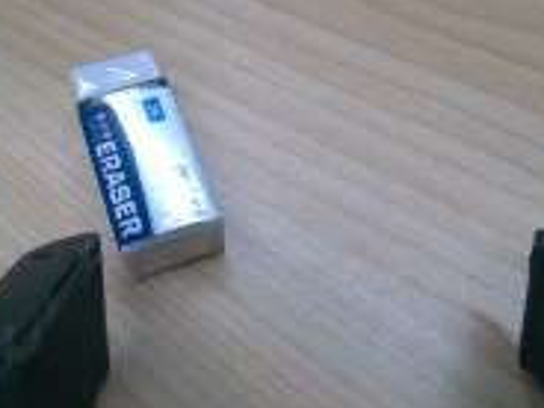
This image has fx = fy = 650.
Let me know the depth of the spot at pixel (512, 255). 11.5 centimetres
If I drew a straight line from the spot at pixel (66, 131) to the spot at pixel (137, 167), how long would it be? 2.8 centimetres
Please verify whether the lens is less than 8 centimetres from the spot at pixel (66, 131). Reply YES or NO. NO
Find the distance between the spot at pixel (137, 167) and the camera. 10.8 centimetres
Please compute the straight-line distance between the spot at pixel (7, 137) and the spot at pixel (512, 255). 9.9 centimetres
